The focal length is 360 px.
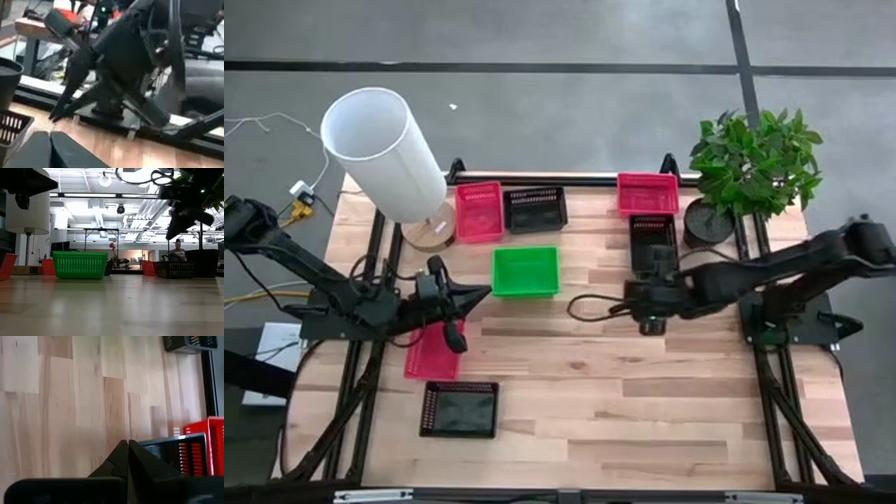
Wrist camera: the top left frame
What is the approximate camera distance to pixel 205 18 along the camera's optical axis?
0.402m

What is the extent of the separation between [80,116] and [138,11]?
1.181ft

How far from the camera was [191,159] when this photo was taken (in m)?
0.711

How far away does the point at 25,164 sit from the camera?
3.05 inches

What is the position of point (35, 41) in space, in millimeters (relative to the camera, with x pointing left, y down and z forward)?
(401, -228, 1855)

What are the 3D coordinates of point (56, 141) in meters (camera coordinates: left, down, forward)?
(0.015, 0.015, 0.096)

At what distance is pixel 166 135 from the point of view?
0.743m

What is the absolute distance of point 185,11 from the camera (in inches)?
15.58

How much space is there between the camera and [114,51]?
0.418 m

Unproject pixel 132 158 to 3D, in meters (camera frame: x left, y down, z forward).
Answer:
(-0.033, 0.131, 0.650)

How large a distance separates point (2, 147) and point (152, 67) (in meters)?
0.223

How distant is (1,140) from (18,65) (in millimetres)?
163

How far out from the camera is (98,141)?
68.0 cm

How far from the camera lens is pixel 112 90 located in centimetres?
43.8

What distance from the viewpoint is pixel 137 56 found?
1.365 feet
